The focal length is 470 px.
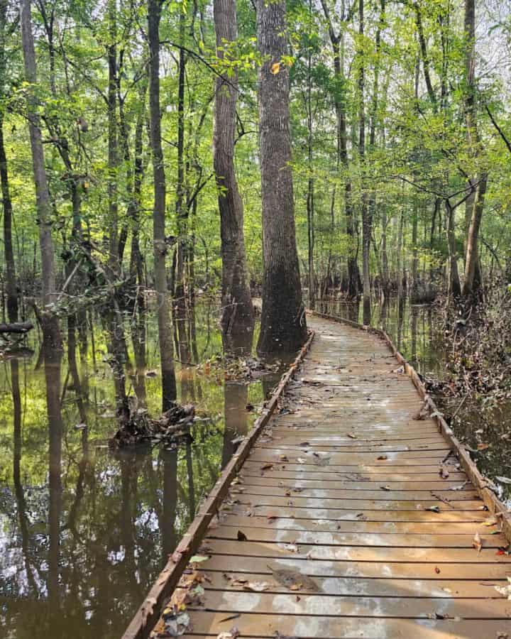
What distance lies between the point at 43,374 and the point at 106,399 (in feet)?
8.21

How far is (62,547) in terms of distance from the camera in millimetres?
3947

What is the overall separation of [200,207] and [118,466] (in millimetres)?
20023

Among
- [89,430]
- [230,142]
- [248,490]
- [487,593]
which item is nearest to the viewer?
[487,593]

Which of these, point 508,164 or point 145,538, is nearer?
point 145,538

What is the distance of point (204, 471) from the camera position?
17.7 ft

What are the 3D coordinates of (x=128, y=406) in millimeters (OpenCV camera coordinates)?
(-1664, 1135, 6195)

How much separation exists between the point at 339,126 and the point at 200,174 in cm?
1459

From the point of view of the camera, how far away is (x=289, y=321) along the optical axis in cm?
1048

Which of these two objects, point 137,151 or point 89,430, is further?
point 137,151

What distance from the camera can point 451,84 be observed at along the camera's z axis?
13.9m

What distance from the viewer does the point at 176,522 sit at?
4.37 meters

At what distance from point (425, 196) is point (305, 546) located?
57.4 feet

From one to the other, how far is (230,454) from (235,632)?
3.55 metres

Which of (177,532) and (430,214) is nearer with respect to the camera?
(177,532)

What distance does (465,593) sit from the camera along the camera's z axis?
2.53m

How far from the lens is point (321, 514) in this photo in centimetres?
350

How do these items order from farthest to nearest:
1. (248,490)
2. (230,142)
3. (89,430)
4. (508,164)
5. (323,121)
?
(323,121) > (230,142) > (508,164) > (89,430) > (248,490)

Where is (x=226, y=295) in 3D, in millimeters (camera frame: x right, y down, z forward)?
(-830, -687, 13703)

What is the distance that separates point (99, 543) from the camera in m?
4.02

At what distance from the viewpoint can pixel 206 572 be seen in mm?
2773

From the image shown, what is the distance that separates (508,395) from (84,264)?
6.20 m

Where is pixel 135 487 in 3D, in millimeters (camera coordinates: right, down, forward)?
(-1270, 1772, 5008)
